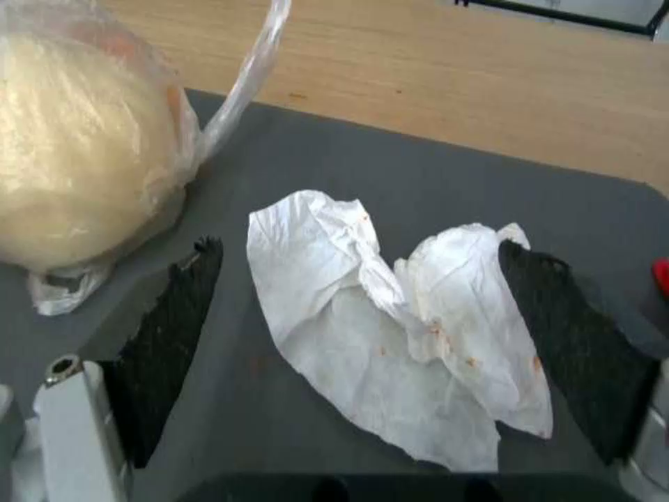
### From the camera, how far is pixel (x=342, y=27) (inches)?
12 inches

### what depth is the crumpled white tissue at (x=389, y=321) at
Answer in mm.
113 millimeters

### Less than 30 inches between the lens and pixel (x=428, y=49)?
Yes

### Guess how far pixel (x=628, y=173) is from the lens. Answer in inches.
9 inches

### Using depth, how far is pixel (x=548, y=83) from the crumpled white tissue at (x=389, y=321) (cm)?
29 centimeters

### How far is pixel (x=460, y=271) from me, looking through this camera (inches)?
5 inches

